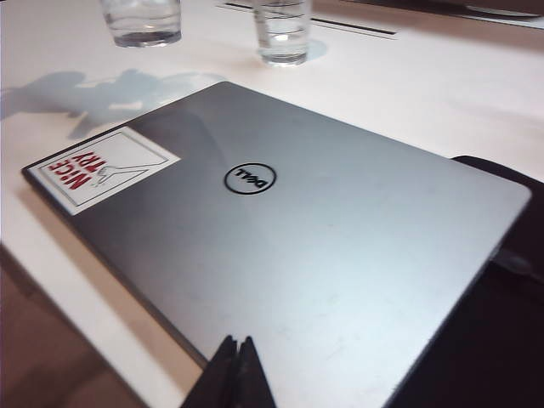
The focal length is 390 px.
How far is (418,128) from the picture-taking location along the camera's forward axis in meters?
0.378

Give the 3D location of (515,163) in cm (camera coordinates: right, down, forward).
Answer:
(20.2, -3.3, 32.8)

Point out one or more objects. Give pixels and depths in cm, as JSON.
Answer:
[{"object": "closed silver laptop", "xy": [280, 221], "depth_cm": 25.2}]

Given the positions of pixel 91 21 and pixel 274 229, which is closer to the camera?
pixel 274 229

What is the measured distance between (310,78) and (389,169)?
236 mm

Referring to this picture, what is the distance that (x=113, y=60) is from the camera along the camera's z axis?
1.841 feet

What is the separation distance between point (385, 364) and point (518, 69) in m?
0.455

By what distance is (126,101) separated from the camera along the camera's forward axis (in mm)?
454

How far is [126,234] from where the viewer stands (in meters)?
0.252

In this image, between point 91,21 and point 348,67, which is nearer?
point 348,67

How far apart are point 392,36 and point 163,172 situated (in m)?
0.451

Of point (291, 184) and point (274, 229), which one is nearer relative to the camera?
point (274, 229)

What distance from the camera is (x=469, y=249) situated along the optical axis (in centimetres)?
22.6

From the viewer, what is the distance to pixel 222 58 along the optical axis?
55.1 centimetres

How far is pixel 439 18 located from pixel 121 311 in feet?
2.178

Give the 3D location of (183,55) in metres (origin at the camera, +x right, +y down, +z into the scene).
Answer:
(-0.136, -0.214, 0.564)

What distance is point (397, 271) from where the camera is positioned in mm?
217

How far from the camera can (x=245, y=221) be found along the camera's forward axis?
254mm
